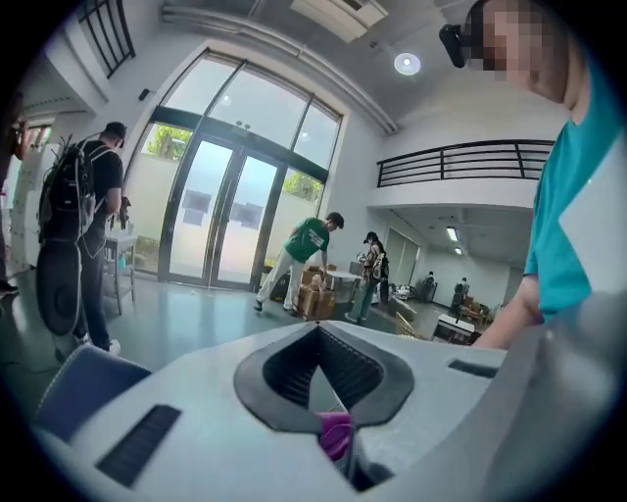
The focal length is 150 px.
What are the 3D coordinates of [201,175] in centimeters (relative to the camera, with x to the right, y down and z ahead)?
(-180.0, -117.2, 186.5)

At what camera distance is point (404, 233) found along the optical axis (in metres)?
4.462

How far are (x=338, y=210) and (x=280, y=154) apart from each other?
61.60 inches

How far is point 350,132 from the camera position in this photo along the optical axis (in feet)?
9.355

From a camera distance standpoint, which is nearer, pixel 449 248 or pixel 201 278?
pixel 201 278

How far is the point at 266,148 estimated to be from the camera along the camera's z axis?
2.275 metres

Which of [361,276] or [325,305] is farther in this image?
[361,276]

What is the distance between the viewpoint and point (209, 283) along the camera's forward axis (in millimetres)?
2136

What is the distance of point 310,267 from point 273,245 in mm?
789

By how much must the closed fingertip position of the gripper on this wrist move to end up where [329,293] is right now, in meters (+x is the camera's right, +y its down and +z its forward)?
(0.225, 0.645, 2.111)

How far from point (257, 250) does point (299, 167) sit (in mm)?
1774

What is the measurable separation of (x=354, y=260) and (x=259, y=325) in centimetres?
243.7

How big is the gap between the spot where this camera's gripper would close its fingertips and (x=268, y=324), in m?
2.016

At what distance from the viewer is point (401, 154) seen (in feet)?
9.453

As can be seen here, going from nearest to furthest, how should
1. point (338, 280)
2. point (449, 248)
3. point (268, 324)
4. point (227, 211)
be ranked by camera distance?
point (268, 324), point (227, 211), point (338, 280), point (449, 248)

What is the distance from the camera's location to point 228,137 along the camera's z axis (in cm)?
191.5

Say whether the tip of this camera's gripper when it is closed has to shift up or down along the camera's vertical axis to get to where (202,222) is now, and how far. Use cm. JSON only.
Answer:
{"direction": "up", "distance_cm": 47.4}

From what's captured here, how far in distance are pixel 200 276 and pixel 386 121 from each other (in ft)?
17.578

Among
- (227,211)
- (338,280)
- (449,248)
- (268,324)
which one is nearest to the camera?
(268,324)

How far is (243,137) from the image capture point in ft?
6.655

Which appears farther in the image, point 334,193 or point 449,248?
point 449,248

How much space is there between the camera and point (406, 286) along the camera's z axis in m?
5.165

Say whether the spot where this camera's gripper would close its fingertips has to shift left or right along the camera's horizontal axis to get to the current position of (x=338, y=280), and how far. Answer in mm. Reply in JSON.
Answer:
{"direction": "right", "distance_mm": 441}

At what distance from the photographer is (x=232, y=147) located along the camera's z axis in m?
2.021

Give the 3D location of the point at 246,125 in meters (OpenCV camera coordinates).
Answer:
(-1.178, -2.123, 1.981)

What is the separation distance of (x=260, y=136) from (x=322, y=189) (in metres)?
1.601

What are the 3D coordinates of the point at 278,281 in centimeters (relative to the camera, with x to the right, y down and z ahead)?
(-61.4, 57.1, 245.6)
